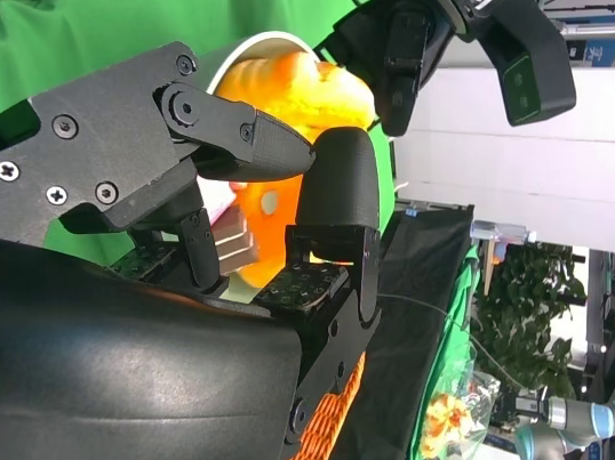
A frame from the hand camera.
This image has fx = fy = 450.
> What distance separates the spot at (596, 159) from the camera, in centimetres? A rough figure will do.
221 centimetres
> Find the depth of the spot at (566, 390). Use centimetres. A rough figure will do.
350 centimetres
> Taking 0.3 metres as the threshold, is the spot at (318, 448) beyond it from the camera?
yes
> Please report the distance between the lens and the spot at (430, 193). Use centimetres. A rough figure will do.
285 centimetres
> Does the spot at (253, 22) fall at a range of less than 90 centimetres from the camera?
yes
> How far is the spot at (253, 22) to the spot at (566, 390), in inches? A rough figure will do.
159 inches
